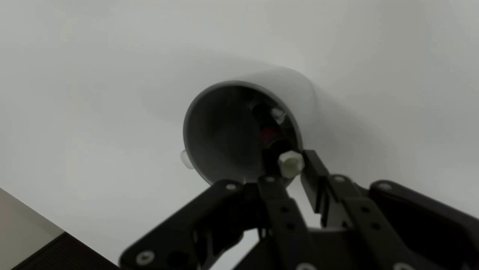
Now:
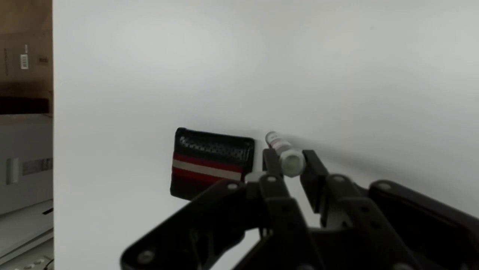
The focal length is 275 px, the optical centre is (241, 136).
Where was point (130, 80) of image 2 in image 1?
out of view
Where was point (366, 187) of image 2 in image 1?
on the gripper
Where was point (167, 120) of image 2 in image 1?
out of view
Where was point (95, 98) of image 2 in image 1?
out of view
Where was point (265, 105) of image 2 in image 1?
out of view
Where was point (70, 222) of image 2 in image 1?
out of view
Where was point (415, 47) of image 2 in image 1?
out of view
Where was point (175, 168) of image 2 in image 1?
out of view
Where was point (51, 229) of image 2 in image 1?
out of view
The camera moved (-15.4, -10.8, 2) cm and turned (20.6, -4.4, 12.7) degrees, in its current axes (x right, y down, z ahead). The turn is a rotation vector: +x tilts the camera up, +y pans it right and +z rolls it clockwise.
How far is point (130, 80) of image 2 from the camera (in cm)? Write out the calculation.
In image 1: out of view, so can't triangulate
Depth: about 39.1 cm
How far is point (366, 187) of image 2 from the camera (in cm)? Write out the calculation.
In image 1: it moves with the camera, so can't triangulate
Depth: about 29.3 cm
